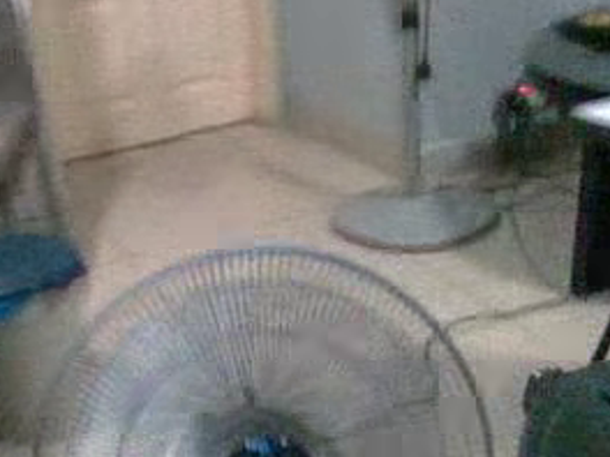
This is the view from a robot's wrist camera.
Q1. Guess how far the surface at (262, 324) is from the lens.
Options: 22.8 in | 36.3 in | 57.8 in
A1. 36.3 in

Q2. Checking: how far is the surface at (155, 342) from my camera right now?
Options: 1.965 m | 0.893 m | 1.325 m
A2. 0.893 m

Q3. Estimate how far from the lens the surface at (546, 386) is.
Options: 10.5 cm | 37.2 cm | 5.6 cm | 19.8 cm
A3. 10.5 cm

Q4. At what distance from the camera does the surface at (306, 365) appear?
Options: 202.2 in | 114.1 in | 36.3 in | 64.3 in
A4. 36.3 in

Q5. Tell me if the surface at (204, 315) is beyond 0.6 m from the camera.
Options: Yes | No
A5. Yes

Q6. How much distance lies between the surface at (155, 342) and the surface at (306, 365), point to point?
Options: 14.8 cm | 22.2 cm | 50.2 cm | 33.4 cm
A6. 14.8 cm

